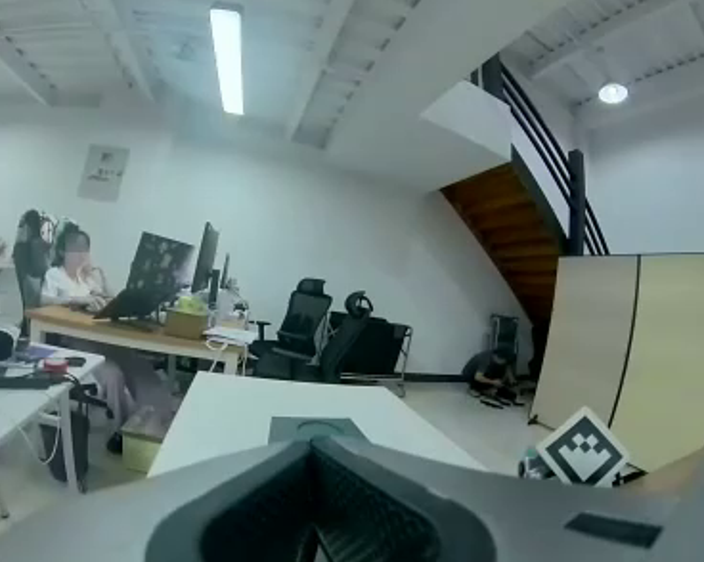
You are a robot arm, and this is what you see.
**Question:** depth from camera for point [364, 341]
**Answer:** 3.49 m

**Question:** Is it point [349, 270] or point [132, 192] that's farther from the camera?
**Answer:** point [349, 270]

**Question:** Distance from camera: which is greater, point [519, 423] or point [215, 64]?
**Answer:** point [519, 423]

